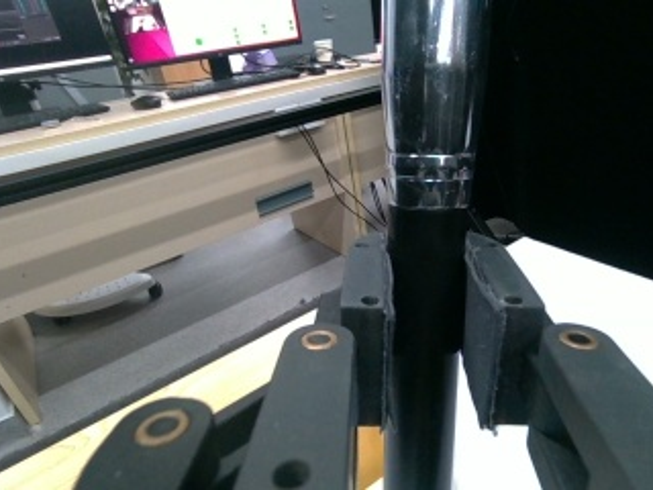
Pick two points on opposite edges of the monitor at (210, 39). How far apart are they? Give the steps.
Actual size ≈ 59.5 cm
Edge pixels: (119, 39), (300, 39)
Size in the image = 300 - 119 = 181 px
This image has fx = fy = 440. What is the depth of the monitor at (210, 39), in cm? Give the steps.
Distance = focal length * actual size / size in the image = 440 * 59.5 / 181 = 144.6 cm
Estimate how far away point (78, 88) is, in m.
1.70
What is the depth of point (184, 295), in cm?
178.1
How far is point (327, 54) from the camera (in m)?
1.71
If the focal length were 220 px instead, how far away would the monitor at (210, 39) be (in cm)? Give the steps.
Distance = focal length * actual size / size in the image = 220 * 59.5 / 181 = 72.3 cm
